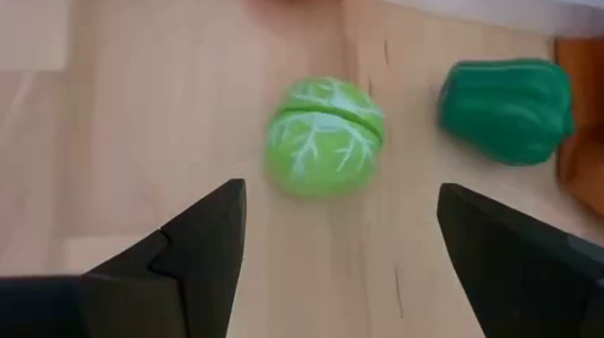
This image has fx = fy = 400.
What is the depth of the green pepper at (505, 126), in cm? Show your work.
Actual size ~ 4.6 cm
Opposite edges: (505, 60), (505, 164)
Size in the image = 164 - 60 = 104 px
Distance = focal length * actual size / size in the image = 400 * 4.6 / 104 = 17.7 cm
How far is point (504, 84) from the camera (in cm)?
17.2
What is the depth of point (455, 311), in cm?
18.2
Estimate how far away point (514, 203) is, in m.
0.196
